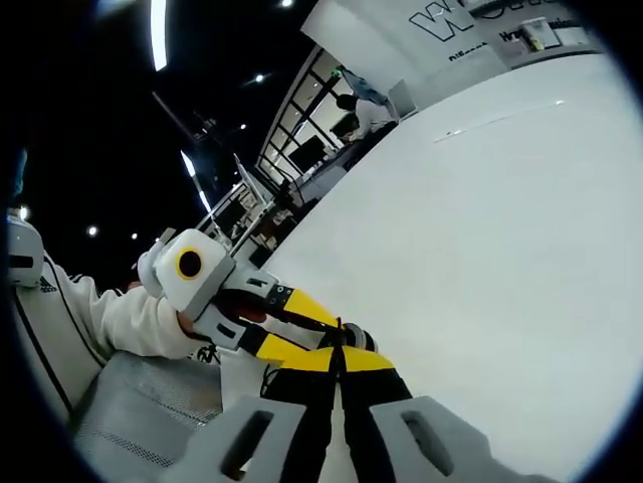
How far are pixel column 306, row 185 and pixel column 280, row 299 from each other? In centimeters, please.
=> 249
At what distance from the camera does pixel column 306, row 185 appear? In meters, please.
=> 2.50
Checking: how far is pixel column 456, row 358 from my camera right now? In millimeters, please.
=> 85
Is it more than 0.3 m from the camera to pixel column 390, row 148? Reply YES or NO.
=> YES.
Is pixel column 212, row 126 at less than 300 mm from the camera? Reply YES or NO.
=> NO.
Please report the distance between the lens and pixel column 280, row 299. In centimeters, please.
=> 16
